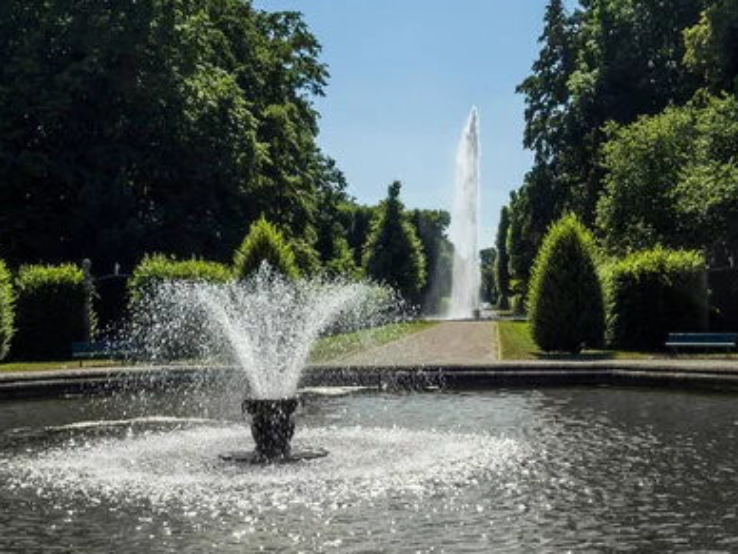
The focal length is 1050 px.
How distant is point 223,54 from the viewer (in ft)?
156

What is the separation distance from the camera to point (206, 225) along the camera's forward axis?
4140 centimetres

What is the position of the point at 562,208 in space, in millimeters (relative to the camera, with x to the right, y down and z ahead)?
(9751, -3457, 52750)

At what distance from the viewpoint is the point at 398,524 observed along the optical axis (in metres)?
9.35

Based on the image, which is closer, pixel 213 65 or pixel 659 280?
pixel 659 280

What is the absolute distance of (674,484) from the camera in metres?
10.8

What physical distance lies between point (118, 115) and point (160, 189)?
3.29 m

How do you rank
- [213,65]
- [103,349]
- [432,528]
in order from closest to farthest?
1. [432,528]
2. [103,349]
3. [213,65]

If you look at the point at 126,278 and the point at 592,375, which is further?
the point at 126,278

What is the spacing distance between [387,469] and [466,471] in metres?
0.94

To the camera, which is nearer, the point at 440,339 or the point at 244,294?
the point at 244,294

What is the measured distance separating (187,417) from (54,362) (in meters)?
12.7

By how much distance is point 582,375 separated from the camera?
22.1m

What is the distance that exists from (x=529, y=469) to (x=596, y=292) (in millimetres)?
17419

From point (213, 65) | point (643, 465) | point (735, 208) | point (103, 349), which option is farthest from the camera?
point (213, 65)

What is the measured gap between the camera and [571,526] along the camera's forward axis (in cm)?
907

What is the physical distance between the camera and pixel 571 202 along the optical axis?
2021 inches

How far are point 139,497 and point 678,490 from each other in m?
5.46

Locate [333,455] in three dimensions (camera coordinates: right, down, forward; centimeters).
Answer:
(-44, 226, 1341)

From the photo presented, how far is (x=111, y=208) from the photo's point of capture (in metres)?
39.6

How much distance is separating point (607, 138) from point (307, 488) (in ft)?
133

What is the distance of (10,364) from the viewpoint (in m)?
28.6

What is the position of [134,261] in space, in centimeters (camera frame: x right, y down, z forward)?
(-880, -58, 4017)
